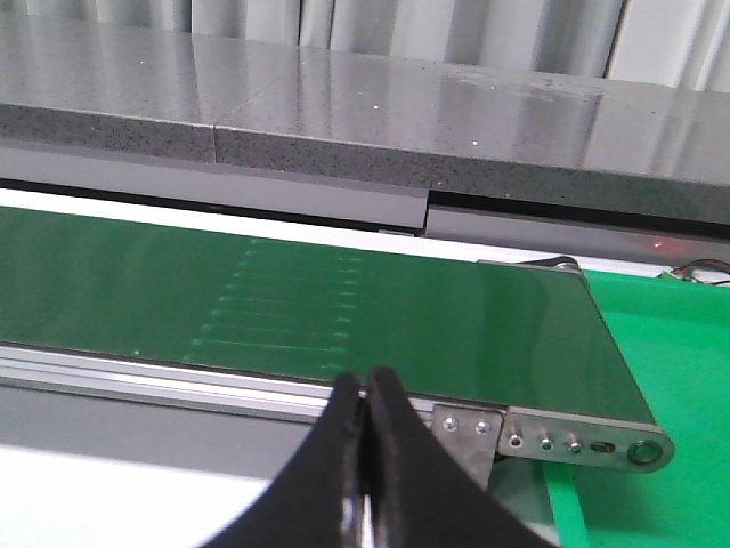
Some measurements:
Question: Does the green tray near column 673, row 364 lie closer than 0.2 m to the tips of the claw?
Answer: No.

